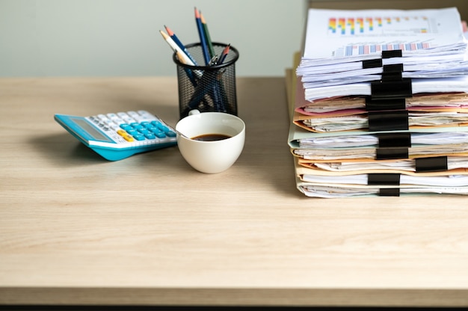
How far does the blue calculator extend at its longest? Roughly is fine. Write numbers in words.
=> One hundred sixty-seven millimetres.
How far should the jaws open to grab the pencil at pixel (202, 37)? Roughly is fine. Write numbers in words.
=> Six millimetres.
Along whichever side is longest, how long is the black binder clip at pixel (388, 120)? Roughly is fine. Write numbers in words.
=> Forty-nine millimetres.
